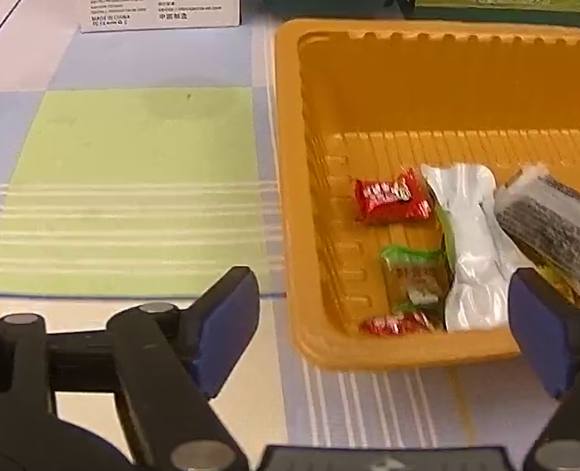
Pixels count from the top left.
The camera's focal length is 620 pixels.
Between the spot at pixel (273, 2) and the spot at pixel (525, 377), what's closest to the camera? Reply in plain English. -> Looks like the spot at pixel (525, 377).
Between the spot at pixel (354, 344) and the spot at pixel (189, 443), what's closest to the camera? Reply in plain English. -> Looks like the spot at pixel (189, 443).
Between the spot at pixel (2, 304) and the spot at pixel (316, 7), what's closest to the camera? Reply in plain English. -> Looks like the spot at pixel (2, 304).
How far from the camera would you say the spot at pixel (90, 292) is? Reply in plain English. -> It's 11.8 inches away.
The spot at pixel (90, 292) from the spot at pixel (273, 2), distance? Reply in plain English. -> ~11.2 inches
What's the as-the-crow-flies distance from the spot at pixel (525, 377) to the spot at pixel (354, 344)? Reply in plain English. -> Roughly 4.2 inches.
